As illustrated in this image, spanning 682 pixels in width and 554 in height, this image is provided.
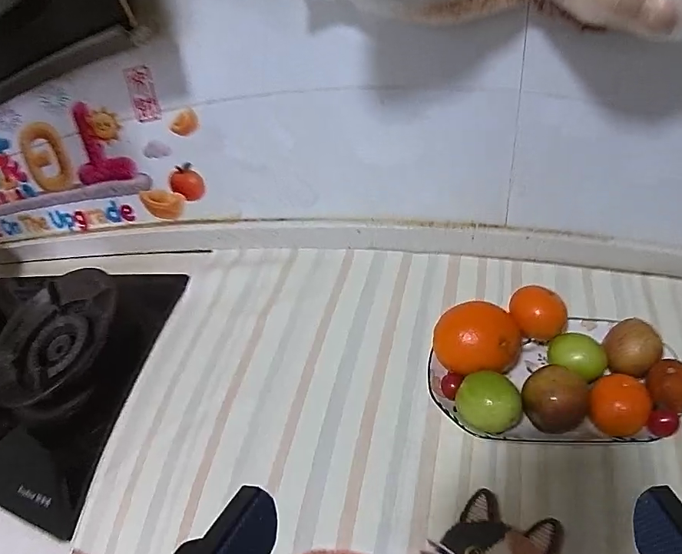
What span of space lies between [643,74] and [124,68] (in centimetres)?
63.1

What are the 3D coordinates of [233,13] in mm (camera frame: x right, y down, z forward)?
(-140, -306, 479)

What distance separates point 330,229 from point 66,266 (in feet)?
1.763

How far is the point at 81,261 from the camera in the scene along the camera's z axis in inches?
31.39

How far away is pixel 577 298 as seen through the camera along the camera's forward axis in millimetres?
541

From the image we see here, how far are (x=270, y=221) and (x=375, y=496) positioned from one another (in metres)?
0.418

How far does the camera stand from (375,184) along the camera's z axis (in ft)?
1.977

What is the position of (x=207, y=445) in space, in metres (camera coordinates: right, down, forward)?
(-0.150, 0.172, 0.473)

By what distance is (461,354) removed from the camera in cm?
42.9

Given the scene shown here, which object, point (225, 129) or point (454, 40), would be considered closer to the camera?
point (454, 40)

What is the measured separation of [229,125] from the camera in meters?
0.589

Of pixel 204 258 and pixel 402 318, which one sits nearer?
pixel 402 318

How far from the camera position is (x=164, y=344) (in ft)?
1.950

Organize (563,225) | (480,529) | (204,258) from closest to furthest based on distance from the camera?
(480,529), (563,225), (204,258)

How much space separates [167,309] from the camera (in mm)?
643

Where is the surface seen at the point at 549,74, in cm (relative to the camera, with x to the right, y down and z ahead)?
(20.8, -22.9, 44.1)

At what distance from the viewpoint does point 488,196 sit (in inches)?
22.49

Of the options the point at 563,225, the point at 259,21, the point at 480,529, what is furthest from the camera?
the point at 563,225

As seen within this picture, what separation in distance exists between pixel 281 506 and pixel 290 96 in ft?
1.474

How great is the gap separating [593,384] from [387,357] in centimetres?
22.6

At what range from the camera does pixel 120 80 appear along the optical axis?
565mm

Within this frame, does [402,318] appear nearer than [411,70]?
No

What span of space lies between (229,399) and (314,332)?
5.09 inches
